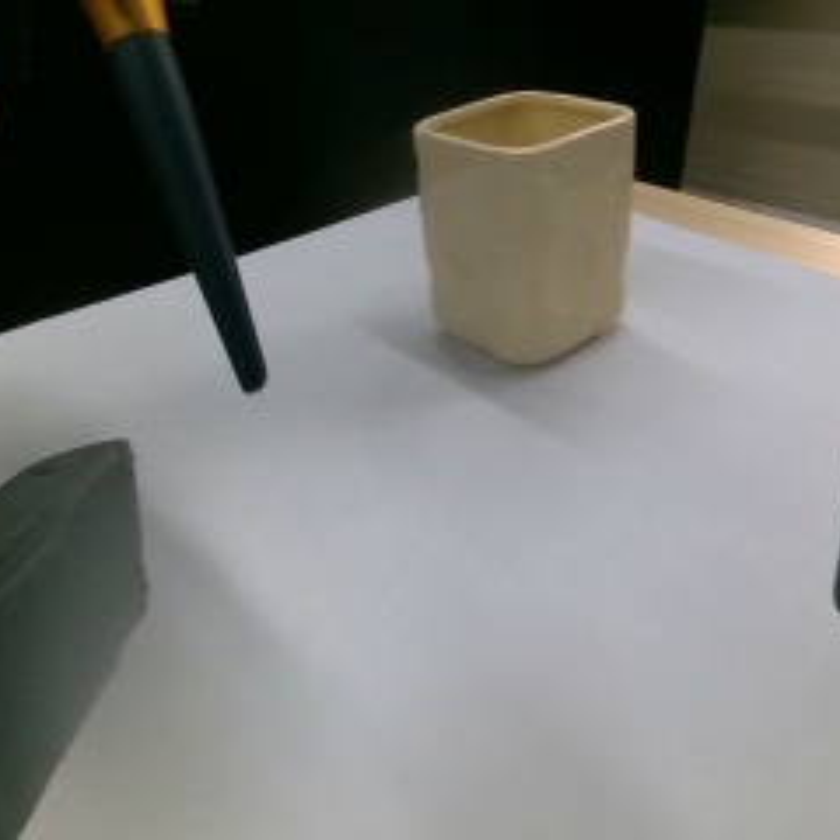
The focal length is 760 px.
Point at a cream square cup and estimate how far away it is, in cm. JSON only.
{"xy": [523, 152], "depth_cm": 30.7}
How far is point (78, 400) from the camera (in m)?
0.40
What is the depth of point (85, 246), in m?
0.78
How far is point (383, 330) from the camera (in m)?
0.42
